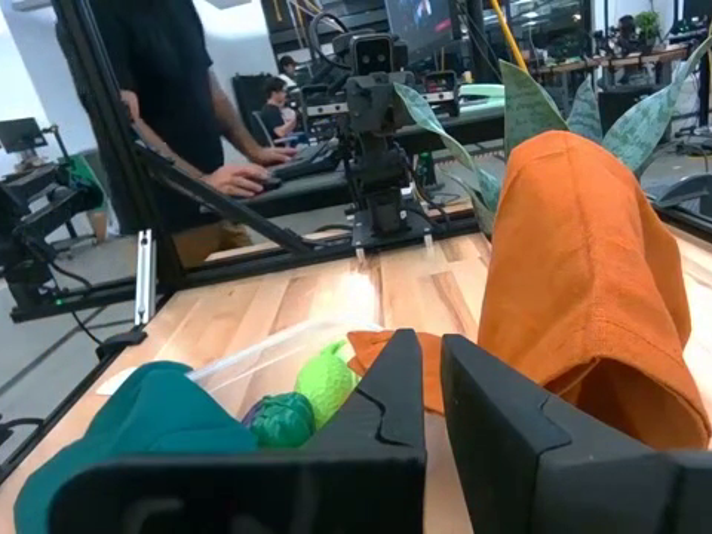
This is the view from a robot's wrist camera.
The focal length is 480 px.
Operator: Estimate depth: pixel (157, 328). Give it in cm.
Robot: 67.7 centimeters
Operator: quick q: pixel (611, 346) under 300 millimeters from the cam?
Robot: yes
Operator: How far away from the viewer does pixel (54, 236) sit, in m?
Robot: 0.871 meters
